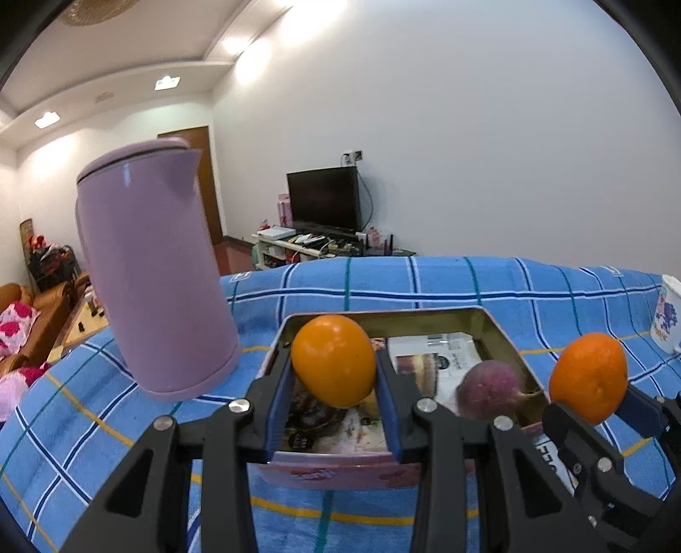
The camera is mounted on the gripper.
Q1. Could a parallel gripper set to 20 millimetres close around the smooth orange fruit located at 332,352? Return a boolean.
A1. False

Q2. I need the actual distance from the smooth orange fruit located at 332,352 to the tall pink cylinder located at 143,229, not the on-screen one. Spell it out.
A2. One hundred sixty-nine millimetres.

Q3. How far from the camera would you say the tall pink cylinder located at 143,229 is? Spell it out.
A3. One hundred fifty-four millimetres.

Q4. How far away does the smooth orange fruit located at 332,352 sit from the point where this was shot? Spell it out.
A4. Ninety-nine millimetres.

